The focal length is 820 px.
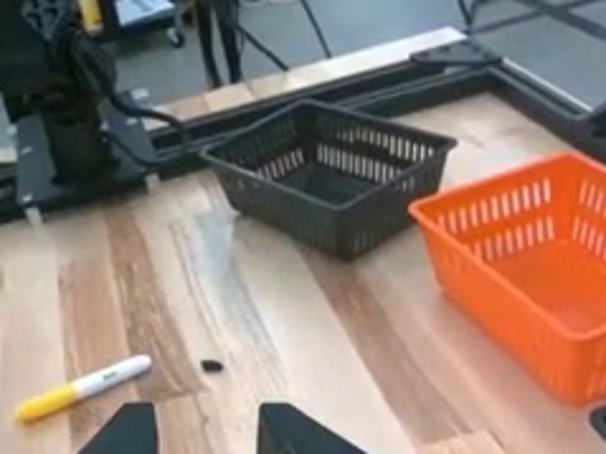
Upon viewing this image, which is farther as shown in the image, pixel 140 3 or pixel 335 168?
pixel 140 3

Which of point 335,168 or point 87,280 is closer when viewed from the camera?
point 87,280

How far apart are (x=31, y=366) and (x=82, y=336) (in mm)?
41

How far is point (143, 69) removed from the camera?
326.2 cm

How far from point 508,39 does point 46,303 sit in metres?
2.838

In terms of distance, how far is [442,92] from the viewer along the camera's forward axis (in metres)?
0.774

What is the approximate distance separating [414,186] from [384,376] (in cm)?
15.4

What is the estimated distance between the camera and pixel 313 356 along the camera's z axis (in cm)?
49.6

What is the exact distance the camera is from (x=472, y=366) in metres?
0.476

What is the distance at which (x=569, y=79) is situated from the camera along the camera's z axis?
280.9 cm

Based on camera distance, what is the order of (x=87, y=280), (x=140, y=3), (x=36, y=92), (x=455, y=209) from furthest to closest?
(x=140, y=3) → (x=36, y=92) → (x=87, y=280) → (x=455, y=209)

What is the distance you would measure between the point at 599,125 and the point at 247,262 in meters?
0.272

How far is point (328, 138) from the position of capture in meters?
0.684

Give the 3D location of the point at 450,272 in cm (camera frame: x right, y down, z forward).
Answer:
(8.1, 2.7, 50.4)

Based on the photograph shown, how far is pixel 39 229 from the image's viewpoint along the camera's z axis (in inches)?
26.63

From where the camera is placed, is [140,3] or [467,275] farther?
[140,3]

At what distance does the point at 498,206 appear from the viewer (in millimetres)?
543

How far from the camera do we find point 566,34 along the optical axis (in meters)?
3.131

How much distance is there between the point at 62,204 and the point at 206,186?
0.412ft

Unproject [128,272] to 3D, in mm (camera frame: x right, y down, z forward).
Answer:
(-130, 34, 602)

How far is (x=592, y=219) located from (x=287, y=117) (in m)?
0.245

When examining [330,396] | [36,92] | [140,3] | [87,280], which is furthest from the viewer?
[140,3]

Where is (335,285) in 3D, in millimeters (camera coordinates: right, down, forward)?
(19, 39, 555)
